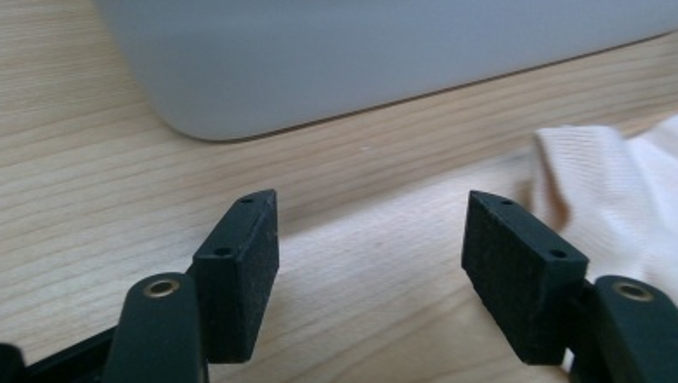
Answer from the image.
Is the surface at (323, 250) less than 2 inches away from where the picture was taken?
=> No.
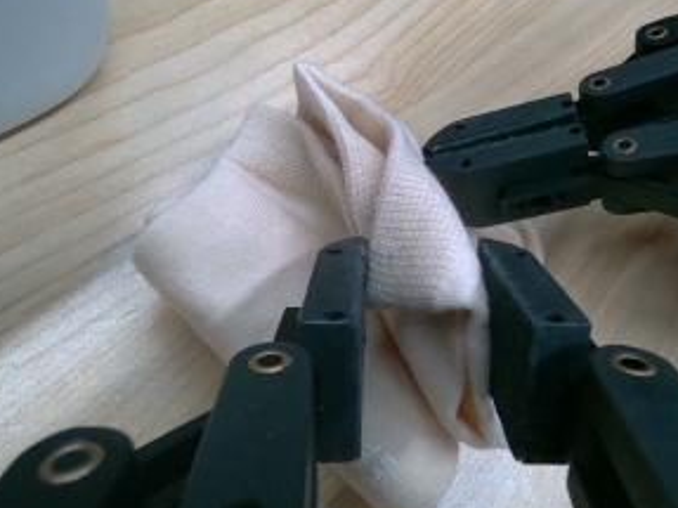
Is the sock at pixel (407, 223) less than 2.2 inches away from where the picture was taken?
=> No.
